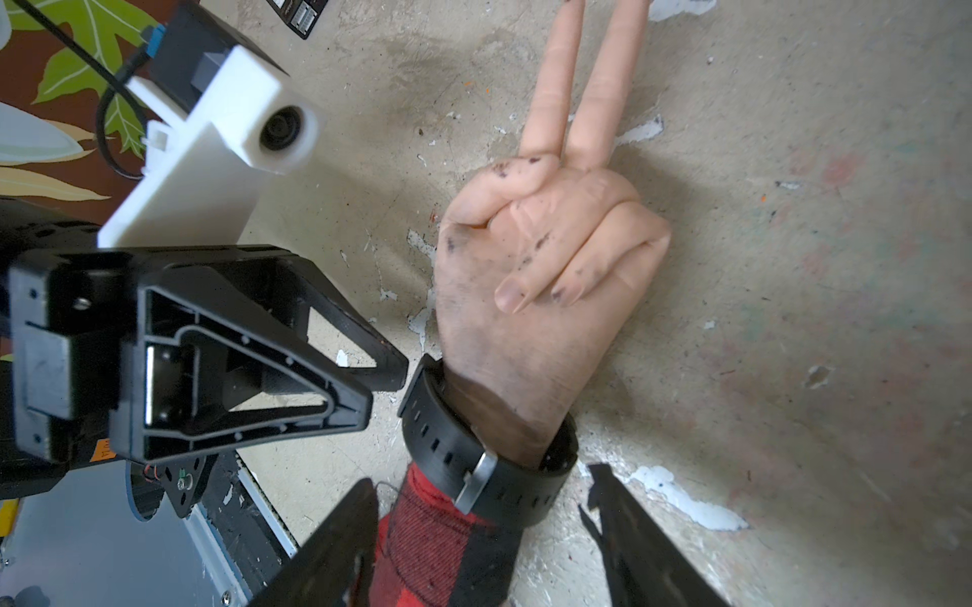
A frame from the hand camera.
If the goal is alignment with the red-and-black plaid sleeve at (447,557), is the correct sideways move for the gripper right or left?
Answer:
Left.
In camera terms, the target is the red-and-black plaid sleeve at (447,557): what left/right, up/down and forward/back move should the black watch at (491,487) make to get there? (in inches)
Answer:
0.6 in left, then 1.1 in down, then 0.3 in forward.
